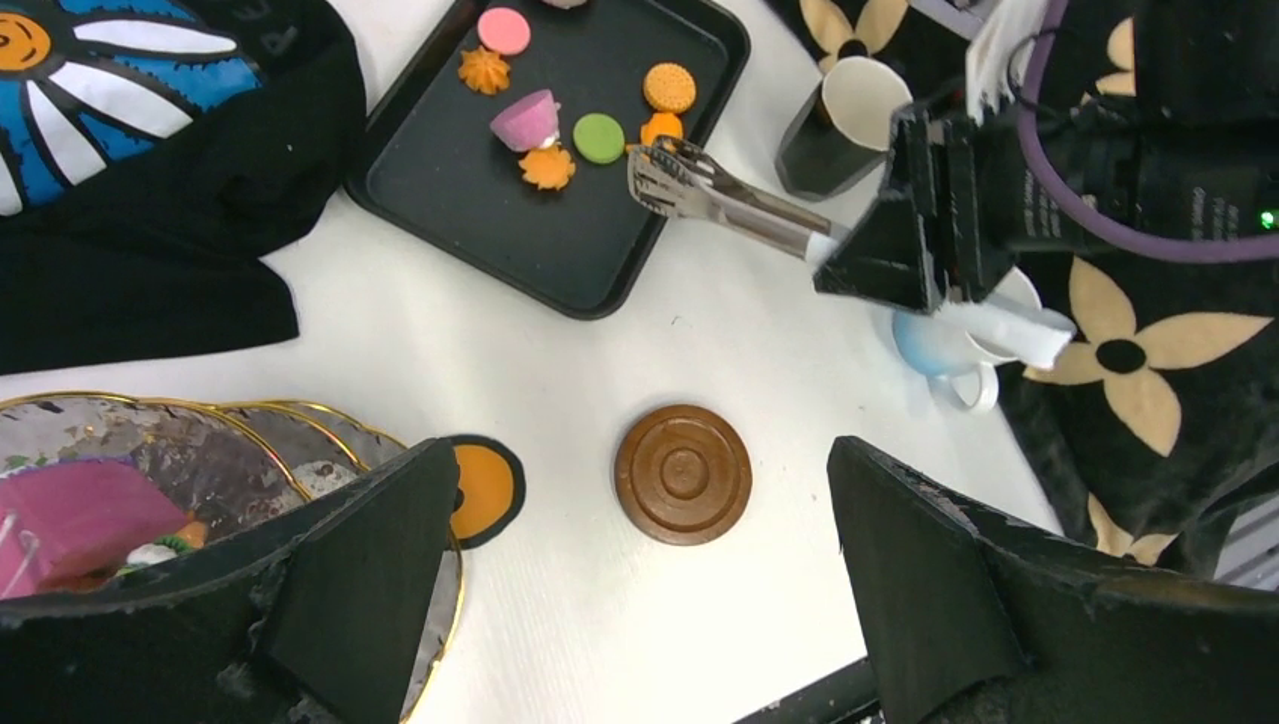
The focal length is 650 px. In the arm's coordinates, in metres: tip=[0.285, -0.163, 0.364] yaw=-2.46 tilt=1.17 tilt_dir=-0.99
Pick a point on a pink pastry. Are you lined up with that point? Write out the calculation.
Pink pastry: pixel (525, 124)
Where the gripper would land if it went straight down: (534, 517)
Error right in the image ~ -0.023 m
Error up in the image ~ 0.297 m
Image right, in the arm's axes = (cos(yaw), sin(yaw)) = (cos(-2.46), sin(-2.46)) = (-0.777, -0.630)
Image up, in the arm's axes = (-sin(yaw), cos(yaw)) = (0.630, -0.777)
Move = error right * image right + error up * image up = -0.023 * (-0.777, -0.630) + 0.297 * (0.630, -0.777) = (0.205, -0.216) m
Target = tip + move = (0.285, -0.163) + (0.205, -0.216) = (0.490, -0.379) m
Distance to move = sqrt(0.205**2 + (-0.216)**2) = 0.298 m
Lined up (within 0.02 m)? 0.298 >= 0.02, so no
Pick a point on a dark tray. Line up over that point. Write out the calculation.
Dark tray: pixel (561, 242)
Where the gripper would land if it went straight down: (534, 517)
Error right in the image ~ 0.013 m
Error up in the image ~ 0.220 m
Image right, in the arm's axes = (cos(yaw), sin(yaw)) = (cos(-2.46), sin(-2.46)) = (-0.777, -0.630)
Image up, in the arm's axes = (-sin(yaw), cos(yaw)) = (0.630, -0.777)
Move = error right * image right + error up * image up = 0.013 * (-0.777, -0.630) + 0.220 * (0.630, -0.777) = (0.128, -0.179) m
Target = tip + move = (0.285, -0.163) + (0.128, -0.179) = (0.413, -0.342) m
Distance to move = sqrt(0.128**2 + (-0.179)**2) = 0.220 m
Lined up to begin with (within 0.02 m)? 0.220 >= 0.02, so no
